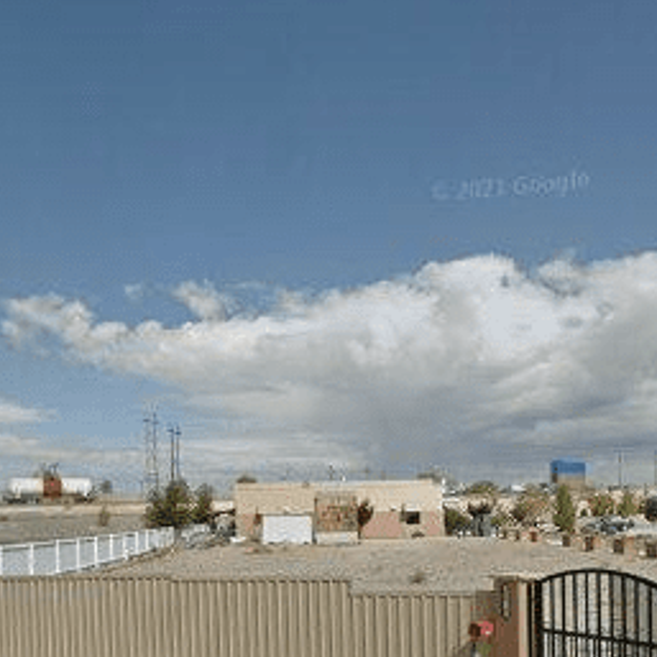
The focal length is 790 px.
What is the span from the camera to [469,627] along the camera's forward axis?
6854 mm

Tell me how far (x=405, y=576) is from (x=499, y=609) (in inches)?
648

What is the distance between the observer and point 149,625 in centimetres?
861

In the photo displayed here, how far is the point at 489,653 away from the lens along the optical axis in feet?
22.0

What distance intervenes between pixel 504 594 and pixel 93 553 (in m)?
21.6

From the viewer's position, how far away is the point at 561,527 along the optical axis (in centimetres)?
3519

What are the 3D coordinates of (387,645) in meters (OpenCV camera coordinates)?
(0.58, 3.16, 7.21)

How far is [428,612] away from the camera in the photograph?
7.16 metres

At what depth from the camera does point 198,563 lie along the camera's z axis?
2919 cm

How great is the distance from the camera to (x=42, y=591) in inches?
372

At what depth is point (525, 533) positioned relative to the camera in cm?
3858

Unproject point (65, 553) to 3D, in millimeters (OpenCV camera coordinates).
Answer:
(-7737, 6796, 22357)

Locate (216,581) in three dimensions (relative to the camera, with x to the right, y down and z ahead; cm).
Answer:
(-128, 293, 851)

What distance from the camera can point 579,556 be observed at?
26.4 m
